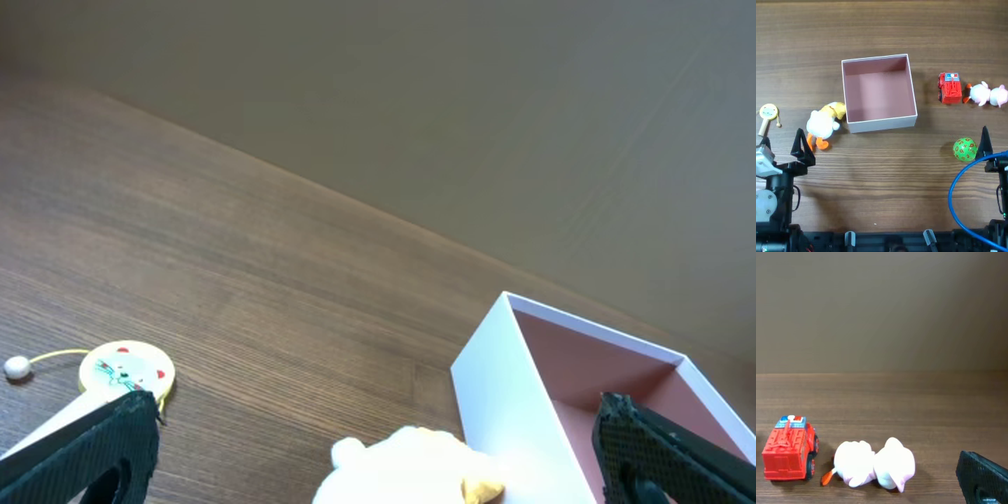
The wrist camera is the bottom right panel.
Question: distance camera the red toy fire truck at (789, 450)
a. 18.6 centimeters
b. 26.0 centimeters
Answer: b

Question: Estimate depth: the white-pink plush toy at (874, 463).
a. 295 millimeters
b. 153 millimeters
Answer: a

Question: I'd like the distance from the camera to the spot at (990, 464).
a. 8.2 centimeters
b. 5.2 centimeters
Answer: a

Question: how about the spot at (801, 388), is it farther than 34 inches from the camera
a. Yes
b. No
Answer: b

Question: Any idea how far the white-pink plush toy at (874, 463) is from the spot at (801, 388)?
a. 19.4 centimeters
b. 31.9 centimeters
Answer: b

